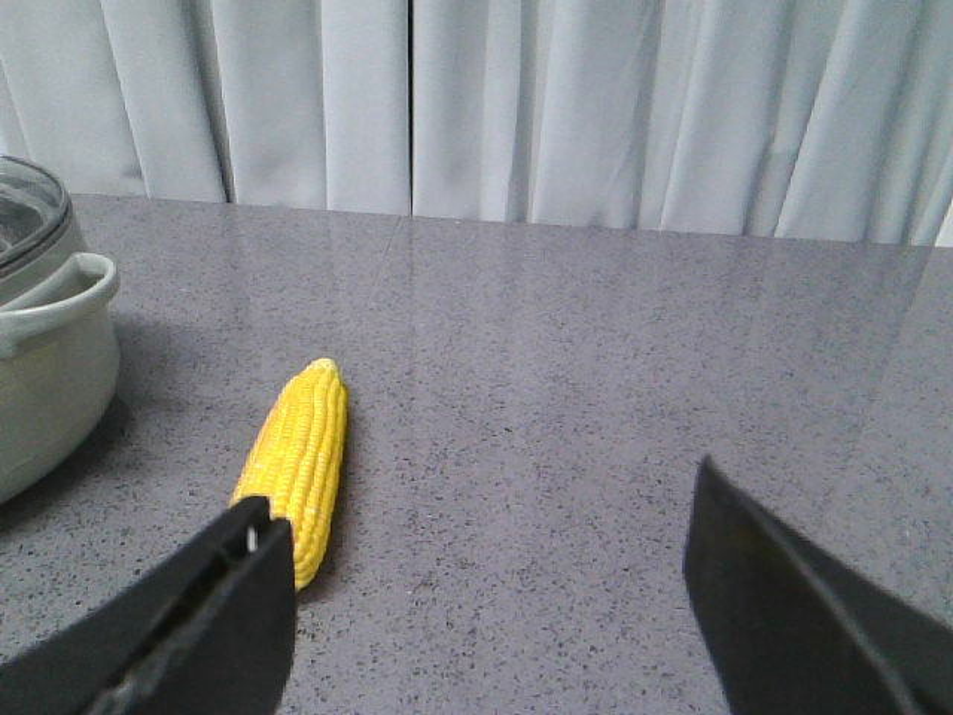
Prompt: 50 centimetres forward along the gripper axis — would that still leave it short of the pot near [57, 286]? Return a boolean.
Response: false

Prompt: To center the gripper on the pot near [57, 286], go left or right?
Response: left

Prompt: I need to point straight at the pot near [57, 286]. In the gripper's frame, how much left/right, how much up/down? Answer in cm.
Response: left by 21.6 centimetres, then down by 3.6 centimetres

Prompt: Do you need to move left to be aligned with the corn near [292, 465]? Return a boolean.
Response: true

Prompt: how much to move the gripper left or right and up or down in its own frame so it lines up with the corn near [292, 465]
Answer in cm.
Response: left by 9.6 centimetres, then down by 12.0 centimetres

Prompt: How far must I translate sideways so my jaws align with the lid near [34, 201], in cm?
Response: left by 26.6 centimetres

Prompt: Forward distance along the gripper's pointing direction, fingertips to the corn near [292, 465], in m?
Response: roughly 0.229 metres

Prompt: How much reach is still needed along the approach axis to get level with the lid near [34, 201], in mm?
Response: roughly 341 millimetres

